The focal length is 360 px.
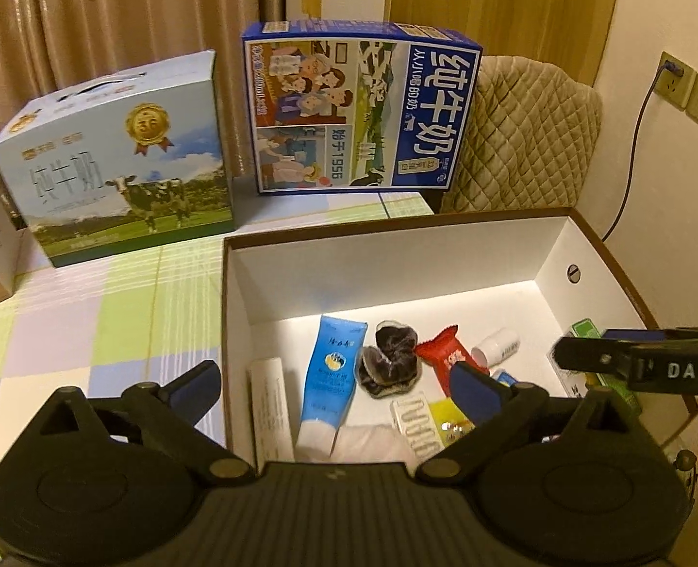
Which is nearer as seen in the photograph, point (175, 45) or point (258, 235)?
point (258, 235)

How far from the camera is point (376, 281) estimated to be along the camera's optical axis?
1.110ft

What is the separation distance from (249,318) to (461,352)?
20.2cm

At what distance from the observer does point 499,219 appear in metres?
0.310

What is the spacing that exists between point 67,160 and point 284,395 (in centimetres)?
33.0

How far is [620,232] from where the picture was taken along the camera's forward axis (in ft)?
2.061

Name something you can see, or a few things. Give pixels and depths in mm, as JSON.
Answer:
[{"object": "curtain", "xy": [103, 23], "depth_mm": 740}, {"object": "open box", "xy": [394, 256], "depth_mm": 316}, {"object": "blue tube", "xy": [331, 382], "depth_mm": 304}, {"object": "chair cover", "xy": [530, 134], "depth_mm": 543}]

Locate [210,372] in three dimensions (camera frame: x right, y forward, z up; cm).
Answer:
(-4.9, 11.9, -3.2)

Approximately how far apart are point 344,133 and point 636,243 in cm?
65.0

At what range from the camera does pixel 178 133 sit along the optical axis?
0.314 meters

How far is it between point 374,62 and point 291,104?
0.108 meters

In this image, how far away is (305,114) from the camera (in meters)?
0.395

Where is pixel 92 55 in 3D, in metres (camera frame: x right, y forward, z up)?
(-0.876, 0.822, 0.787)

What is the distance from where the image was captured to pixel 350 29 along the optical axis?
334mm

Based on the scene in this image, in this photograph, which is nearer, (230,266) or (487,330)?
(230,266)

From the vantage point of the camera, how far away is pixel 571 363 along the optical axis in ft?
0.611

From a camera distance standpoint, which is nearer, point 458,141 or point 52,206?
point 52,206

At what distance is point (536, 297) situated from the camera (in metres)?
0.392
